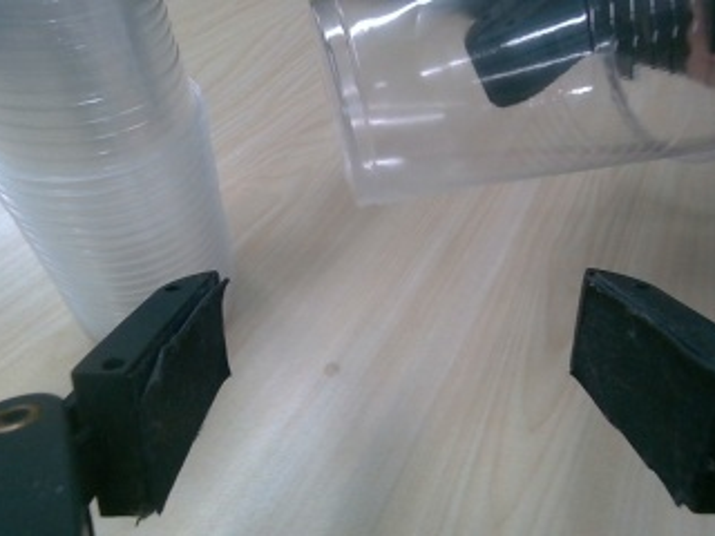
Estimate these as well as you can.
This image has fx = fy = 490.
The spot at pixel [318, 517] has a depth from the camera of 0.165 m.
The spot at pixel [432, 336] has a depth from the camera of 0.218 m.
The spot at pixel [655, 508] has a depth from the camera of 0.175 m.
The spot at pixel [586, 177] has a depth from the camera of 0.307 m.
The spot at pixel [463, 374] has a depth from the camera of 0.206 m.
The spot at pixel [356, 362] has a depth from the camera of 0.206 m.
